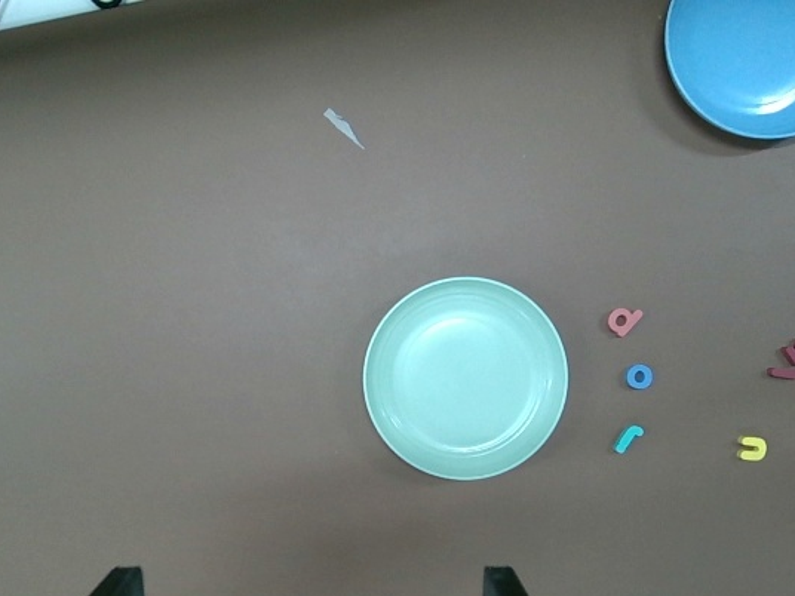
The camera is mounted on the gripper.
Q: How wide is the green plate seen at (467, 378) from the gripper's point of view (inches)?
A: 7.8 in
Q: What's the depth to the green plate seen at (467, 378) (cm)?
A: 57.5 cm
